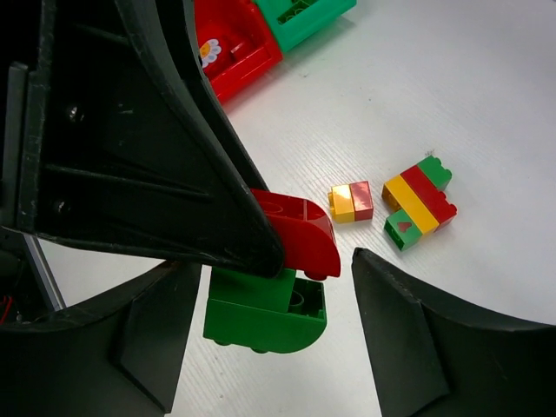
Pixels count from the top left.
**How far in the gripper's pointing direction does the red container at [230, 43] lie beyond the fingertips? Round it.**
approximately 40 cm

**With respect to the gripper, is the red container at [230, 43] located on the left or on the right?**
left

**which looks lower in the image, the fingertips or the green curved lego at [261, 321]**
the green curved lego at [261, 321]

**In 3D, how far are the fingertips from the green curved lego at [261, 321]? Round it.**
approximately 3 cm

